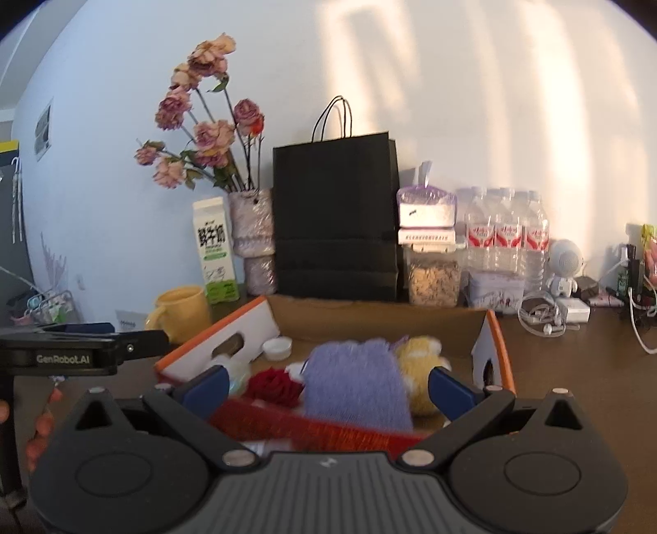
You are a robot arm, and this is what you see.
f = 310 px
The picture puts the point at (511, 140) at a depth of 49.7 cm.
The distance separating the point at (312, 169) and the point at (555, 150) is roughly 53.1 cm.
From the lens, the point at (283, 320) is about 46.6 cm away.
